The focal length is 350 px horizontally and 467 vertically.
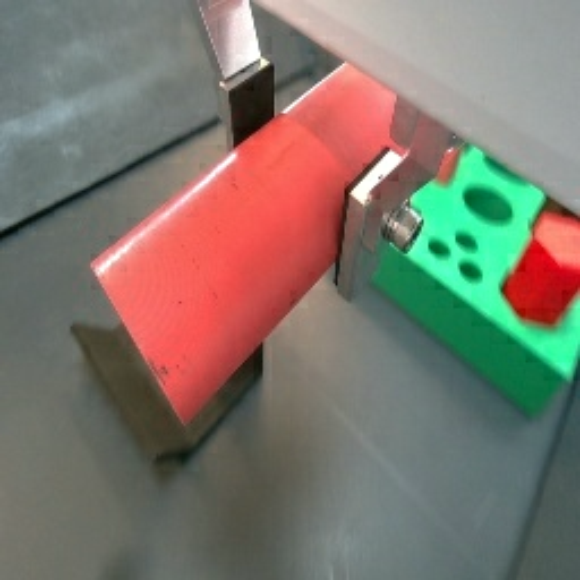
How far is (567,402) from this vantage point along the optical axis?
12.41 inches

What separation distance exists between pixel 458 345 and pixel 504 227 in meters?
0.111

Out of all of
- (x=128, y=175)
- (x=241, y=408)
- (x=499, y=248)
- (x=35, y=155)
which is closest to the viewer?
(x=241, y=408)

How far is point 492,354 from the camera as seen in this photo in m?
0.308

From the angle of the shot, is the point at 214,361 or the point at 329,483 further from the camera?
the point at 329,483

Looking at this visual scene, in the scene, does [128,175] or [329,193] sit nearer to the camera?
[329,193]

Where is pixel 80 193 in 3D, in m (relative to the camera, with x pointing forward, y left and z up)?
(0.427, 0.247, 0.088)

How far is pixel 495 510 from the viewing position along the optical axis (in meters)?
0.265

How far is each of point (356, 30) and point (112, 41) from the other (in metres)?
0.489

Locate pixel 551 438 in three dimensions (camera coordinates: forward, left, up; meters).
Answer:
(0.297, -0.228, -0.095)

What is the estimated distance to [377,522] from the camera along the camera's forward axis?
257 mm

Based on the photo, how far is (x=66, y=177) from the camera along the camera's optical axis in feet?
1.358

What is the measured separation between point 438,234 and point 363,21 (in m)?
0.309

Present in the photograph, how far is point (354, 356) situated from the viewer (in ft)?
1.082

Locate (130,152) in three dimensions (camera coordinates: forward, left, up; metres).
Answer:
(0.454, 0.198, 0.133)

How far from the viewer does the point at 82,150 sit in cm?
42.4

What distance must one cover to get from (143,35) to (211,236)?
471mm

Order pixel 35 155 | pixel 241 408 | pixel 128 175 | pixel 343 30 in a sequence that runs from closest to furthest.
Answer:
pixel 343 30, pixel 241 408, pixel 35 155, pixel 128 175

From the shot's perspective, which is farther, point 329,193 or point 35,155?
point 35,155

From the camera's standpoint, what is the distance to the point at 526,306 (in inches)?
11.49

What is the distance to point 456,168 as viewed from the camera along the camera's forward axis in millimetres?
390

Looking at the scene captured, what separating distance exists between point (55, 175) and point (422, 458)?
44.6cm

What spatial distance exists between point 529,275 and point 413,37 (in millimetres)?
283
